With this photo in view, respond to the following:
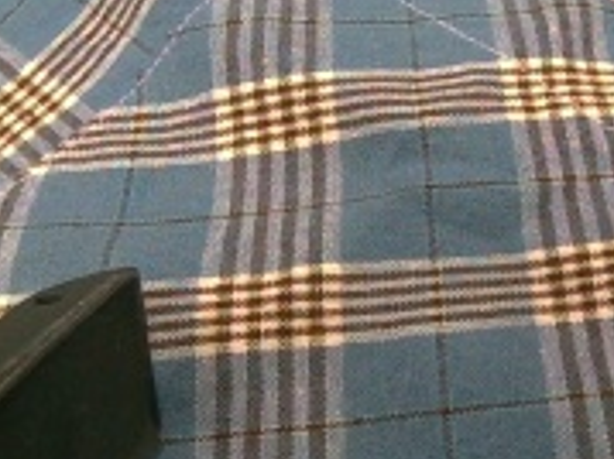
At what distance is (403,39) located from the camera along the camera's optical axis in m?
0.118

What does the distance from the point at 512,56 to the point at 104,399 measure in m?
0.078

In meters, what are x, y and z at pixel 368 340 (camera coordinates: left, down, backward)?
(-0.008, 0.015, -0.099)

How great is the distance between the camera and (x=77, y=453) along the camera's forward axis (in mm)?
74

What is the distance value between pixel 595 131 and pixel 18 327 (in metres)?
0.080

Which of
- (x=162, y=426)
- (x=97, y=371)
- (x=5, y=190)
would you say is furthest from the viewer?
(x=5, y=190)

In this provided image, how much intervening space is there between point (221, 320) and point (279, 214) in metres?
0.017

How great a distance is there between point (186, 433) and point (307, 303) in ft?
0.073

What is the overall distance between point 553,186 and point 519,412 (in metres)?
0.033

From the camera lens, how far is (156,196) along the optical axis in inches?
4.49

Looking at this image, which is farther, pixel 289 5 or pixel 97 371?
pixel 289 5

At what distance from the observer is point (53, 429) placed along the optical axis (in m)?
0.071

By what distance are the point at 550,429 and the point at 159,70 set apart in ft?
0.264

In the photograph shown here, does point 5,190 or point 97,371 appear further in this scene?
point 5,190

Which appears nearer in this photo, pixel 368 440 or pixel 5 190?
pixel 368 440

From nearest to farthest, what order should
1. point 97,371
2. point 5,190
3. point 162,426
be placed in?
point 97,371 < point 162,426 < point 5,190

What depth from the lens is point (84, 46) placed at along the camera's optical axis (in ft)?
0.424

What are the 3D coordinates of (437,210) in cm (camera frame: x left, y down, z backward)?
(-1.9, -0.3, -10.5)

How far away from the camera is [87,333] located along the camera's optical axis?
76 mm

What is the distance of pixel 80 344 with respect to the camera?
0.075 metres

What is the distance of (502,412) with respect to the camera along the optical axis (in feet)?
0.300

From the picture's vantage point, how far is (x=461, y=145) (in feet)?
0.357

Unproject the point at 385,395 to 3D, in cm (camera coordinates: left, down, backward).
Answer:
(-1.0, 2.1, -9.5)
